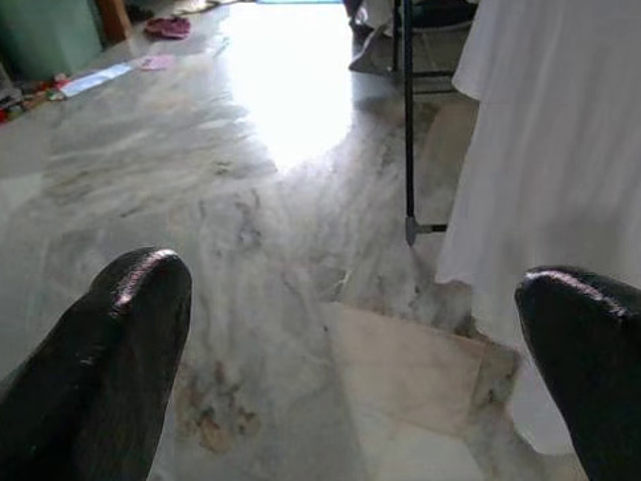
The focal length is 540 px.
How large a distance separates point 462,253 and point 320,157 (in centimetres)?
71.1

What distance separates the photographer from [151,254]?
0.312ft

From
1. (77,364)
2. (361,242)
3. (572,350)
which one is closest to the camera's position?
(77,364)

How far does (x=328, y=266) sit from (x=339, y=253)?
1.81 inches

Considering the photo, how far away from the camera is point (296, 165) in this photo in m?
1.500

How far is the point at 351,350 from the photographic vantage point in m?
1.029

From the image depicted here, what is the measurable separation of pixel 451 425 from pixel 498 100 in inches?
21.16

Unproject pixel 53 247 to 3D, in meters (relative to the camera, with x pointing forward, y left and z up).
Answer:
(1.337, 0.655, -0.019)

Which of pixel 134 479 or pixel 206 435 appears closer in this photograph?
pixel 134 479

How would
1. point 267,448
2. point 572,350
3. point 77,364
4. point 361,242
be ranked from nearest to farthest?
point 77,364 → point 572,350 → point 267,448 → point 361,242

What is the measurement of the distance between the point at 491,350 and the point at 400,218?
413mm

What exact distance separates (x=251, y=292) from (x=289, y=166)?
471mm

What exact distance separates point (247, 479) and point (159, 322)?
88.0 cm

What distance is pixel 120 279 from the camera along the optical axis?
0.271ft

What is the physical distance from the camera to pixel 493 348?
1003 millimetres

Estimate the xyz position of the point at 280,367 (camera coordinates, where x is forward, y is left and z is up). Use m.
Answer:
(1.016, 0.073, -0.241)

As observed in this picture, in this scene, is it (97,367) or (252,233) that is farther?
(252,233)

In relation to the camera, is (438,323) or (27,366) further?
(438,323)

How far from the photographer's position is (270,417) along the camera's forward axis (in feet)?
3.097

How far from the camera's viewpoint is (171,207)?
55.57 inches

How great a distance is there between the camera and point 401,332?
1050 mm

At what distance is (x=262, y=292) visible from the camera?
115.8 centimetres

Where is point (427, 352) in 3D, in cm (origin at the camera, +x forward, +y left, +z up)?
(101.1, -20.6, -21.3)
